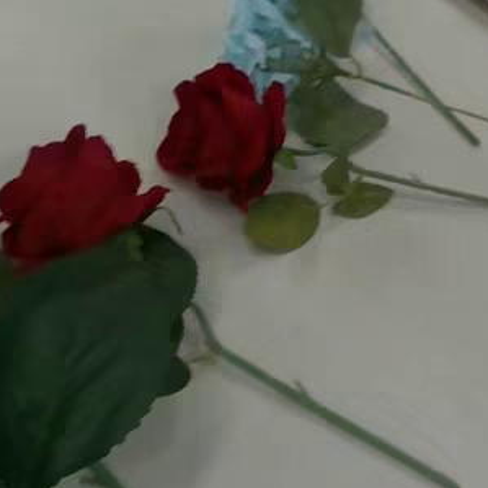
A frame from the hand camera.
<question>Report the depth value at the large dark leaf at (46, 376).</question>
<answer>~10.6 inches.</answer>
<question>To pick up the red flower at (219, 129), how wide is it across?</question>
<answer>~2.7 inches.</answer>
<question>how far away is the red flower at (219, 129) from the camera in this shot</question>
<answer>~15.5 inches.</answer>
